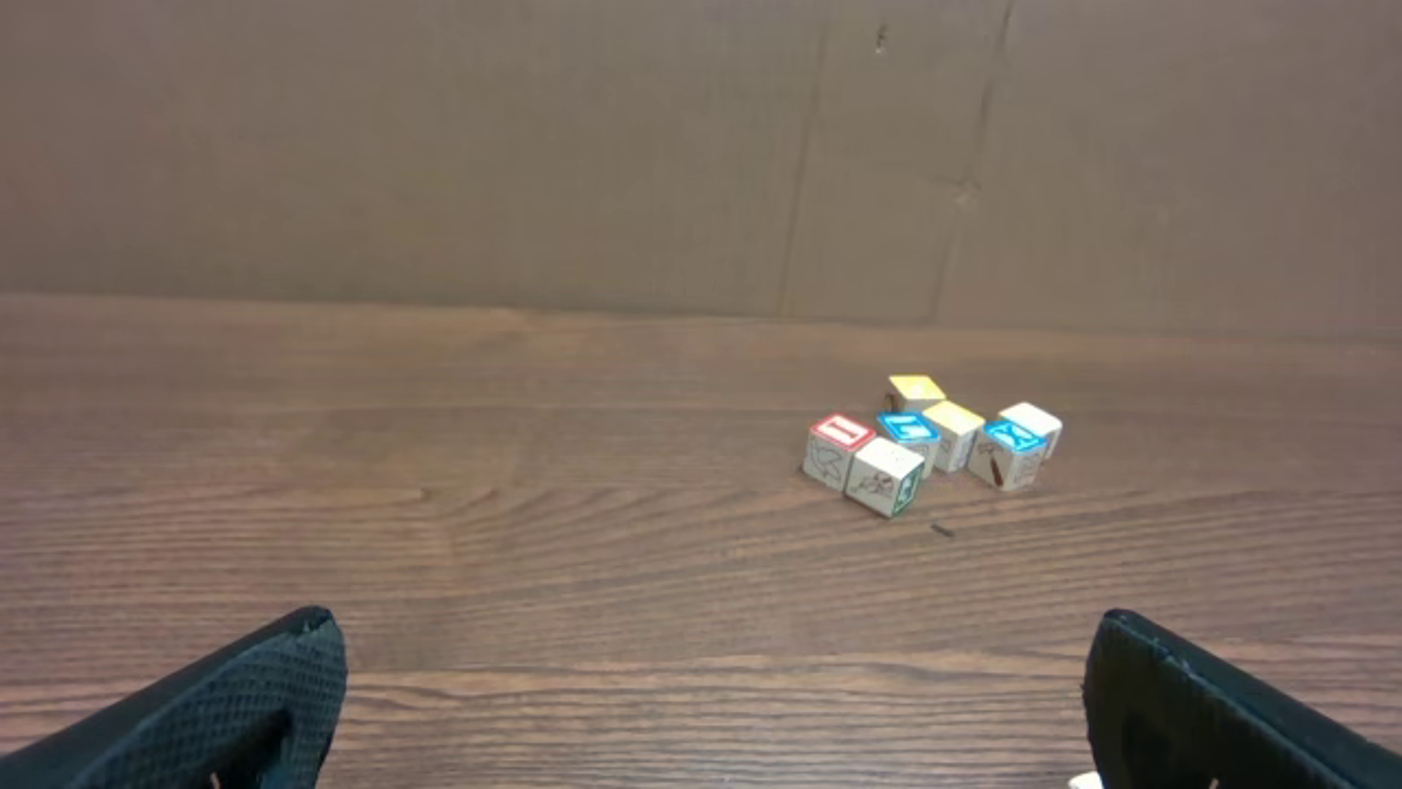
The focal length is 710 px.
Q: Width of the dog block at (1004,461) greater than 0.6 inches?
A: yes
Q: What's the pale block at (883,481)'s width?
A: about 3.7 centimeters
